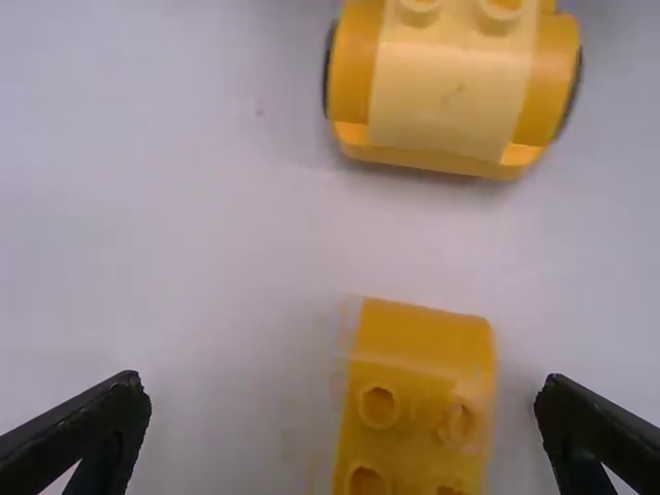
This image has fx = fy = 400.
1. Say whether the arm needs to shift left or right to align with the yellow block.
right
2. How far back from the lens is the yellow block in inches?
3.3
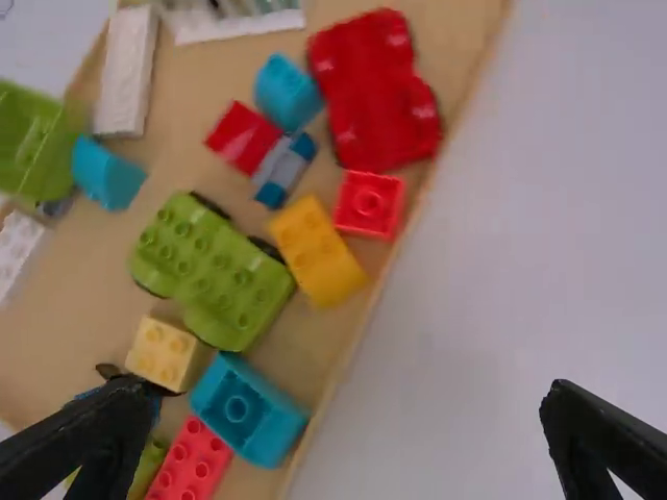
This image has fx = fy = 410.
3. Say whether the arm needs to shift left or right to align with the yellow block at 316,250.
left
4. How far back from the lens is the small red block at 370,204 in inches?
8.4
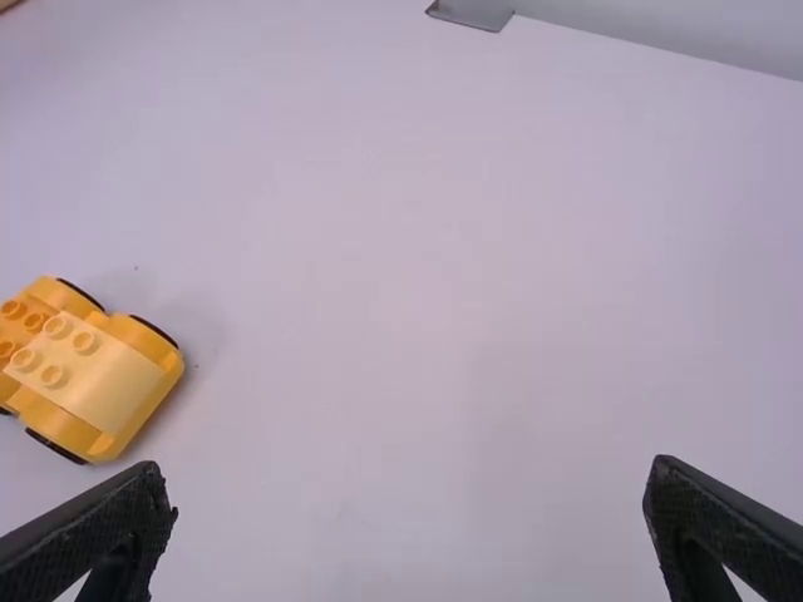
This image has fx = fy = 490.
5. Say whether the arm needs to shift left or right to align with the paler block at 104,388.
left
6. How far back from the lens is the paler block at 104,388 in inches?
7.5
